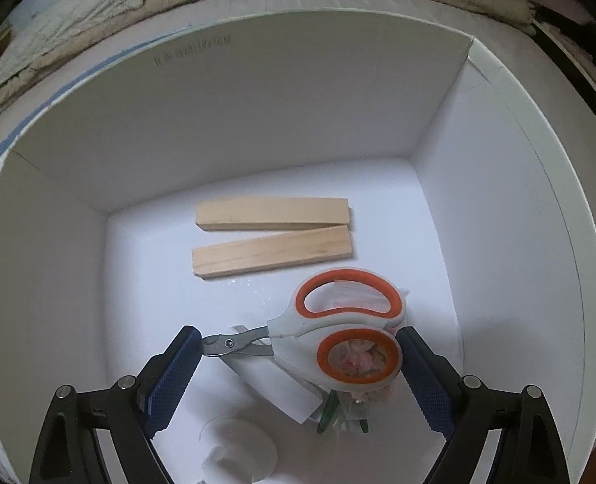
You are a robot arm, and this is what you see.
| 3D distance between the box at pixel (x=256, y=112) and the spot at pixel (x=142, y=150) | 77mm |
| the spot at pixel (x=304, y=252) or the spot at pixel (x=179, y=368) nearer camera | The spot at pixel (x=179, y=368) |
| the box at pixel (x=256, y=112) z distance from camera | 129mm |
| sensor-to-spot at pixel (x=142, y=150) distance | 132mm |
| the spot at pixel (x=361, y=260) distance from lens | 151mm |
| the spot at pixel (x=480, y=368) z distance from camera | 113mm |
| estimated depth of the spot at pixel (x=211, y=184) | 174mm |
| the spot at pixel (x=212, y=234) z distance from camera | 161mm |
